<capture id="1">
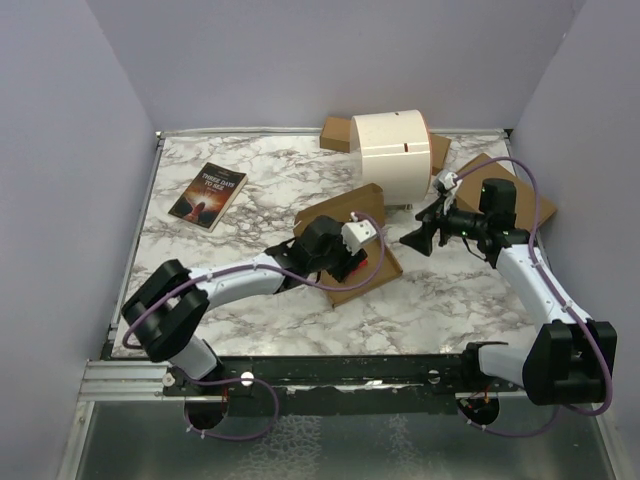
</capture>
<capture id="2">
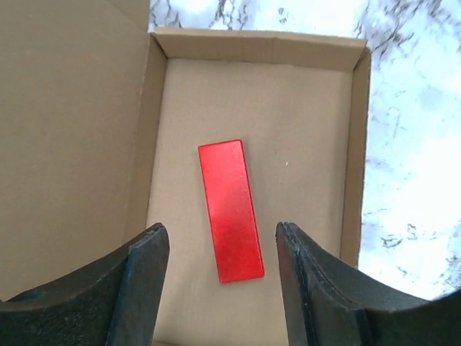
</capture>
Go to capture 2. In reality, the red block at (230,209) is 0.028 meters wide.
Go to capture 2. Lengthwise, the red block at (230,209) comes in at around 0.085 meters.
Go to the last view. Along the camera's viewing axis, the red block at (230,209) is 0.215 meters out.
